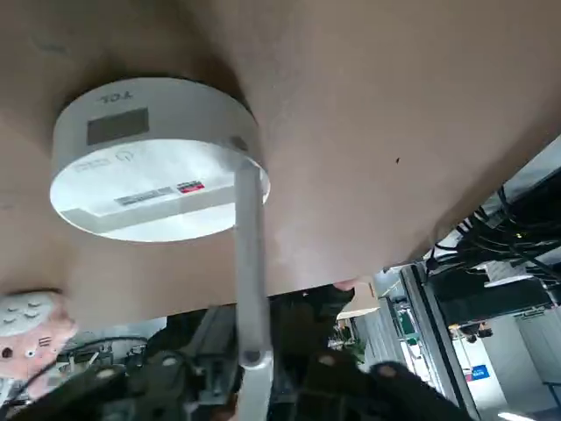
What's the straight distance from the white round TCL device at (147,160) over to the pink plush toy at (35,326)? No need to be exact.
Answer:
33cm
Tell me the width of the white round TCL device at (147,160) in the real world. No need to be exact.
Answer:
10cm
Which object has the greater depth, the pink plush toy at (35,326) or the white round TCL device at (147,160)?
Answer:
the pink plush toy
